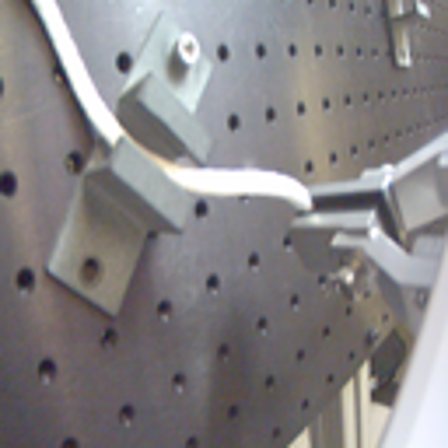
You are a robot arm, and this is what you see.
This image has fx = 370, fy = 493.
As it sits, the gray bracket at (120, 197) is 1 inch tall.
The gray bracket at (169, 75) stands 1 inch high.
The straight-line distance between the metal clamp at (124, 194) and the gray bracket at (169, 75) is 2 inches.
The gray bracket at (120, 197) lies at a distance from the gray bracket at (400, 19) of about 11 inches.
